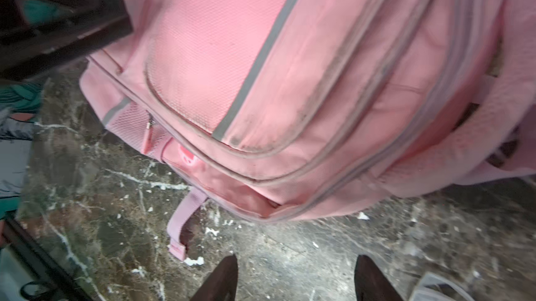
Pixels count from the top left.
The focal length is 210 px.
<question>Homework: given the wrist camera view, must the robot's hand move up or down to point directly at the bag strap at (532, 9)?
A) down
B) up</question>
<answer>B</answer>
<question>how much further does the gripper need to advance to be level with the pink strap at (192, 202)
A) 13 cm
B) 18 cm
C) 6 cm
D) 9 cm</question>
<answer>A</answer>
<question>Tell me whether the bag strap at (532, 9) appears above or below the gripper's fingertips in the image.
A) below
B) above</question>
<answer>B</answer>
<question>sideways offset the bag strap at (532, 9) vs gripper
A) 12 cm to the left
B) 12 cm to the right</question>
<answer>B</answer>
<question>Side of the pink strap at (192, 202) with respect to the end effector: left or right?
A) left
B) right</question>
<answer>A</answer>
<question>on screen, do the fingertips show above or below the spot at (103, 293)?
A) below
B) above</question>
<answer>B</answer>
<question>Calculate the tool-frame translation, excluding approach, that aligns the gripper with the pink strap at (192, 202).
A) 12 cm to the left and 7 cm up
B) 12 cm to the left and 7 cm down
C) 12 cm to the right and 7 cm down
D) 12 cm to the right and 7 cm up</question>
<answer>B</answer>
